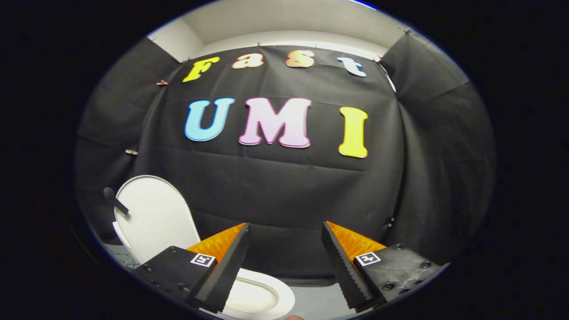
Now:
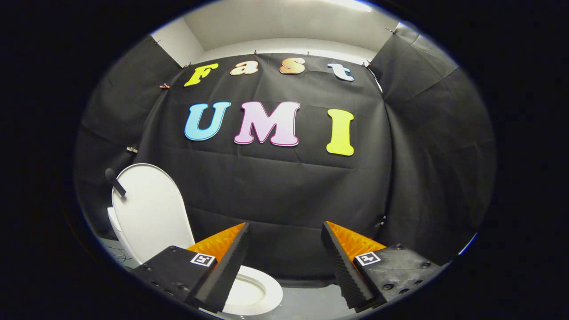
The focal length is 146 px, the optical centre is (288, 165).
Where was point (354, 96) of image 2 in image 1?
[367, 93]
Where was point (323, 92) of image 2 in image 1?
[334, 88]
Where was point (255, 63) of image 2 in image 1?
[259, 55]
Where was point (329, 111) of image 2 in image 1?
[341, 109]
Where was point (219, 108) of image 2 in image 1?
[222, 105]
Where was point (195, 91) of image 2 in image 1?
[195, 87]
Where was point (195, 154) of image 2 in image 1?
[198, 156]
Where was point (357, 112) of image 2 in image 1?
[370, 110]
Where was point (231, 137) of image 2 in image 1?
[236, 137]
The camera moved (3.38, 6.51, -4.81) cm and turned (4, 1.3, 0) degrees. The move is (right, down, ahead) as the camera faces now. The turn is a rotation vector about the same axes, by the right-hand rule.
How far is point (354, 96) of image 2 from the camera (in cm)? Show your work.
Match in image 1: (367, 93)
Lens distortion: too large to triangulate
Estimated depth ~ 81.6 cm
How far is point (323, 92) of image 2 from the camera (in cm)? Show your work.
Match in image 1: (334, 88)
Lens distortion: too large to triangulate
Estimated depth ~ 82.5 cm
